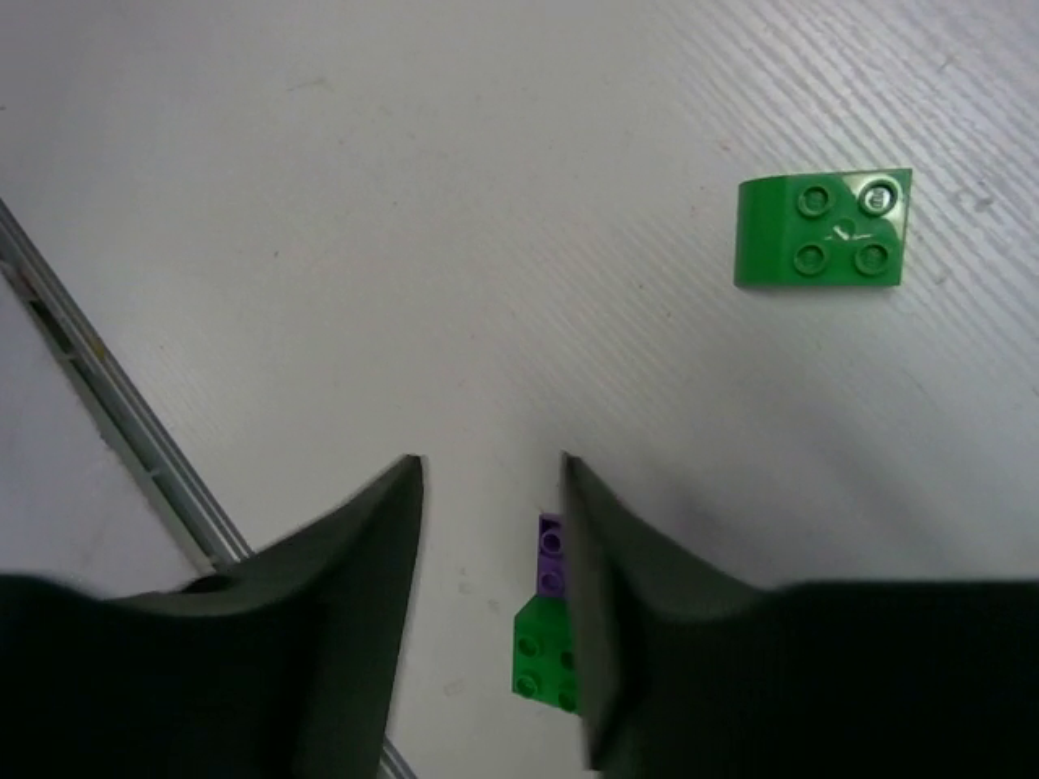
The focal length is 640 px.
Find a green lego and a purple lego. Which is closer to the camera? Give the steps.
Green lego: at (814, 228), depth ≈ 18.2 cm
Purple lego: at (549, 528), depth ≈ 24.1 cm
Compare the depths: 18.2 < 24.1
Closer to the camera: green lego
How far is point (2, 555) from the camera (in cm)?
45.6
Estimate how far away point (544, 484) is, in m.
0.256
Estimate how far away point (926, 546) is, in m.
0.200
